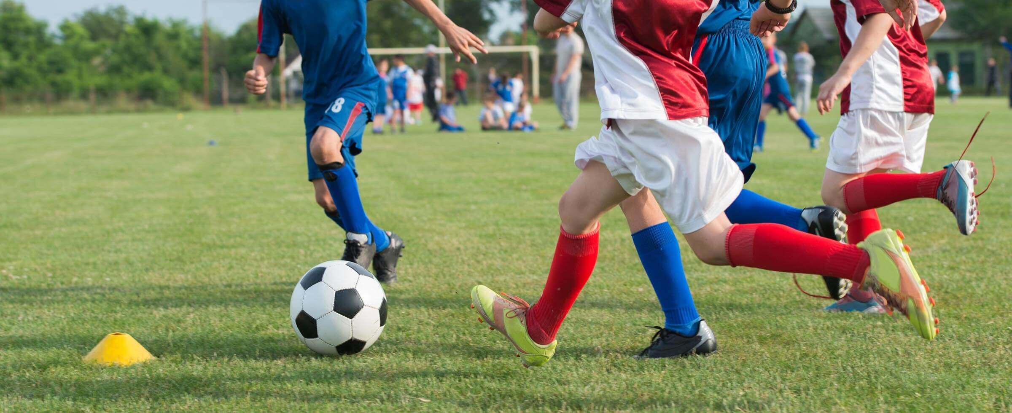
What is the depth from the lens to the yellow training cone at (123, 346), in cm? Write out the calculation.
Opposite edges: (85, 355), (154, 357)
Actual span across the view ~ 24.8 cm
Span in pixels = sqrt((154 - 85)**2 + (357 - 355)**2) = 69 px
Focal length ~ 860 px
Depth = focal length * actual span / span in pixels = 860 * 24.8 / 69 = 309.1 cm
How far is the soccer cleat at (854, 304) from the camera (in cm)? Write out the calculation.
Opposite edges: (824, 308), (886, 311)
Actual span across the view ~ 26.7 cm
Span in pixels = sqrt((886 - 824)**2 + (311 - 308)**2) = 62 px
Depth = focal length * actual span / span in pixels = 860 * 26.7 / 62 = 370.4 cm
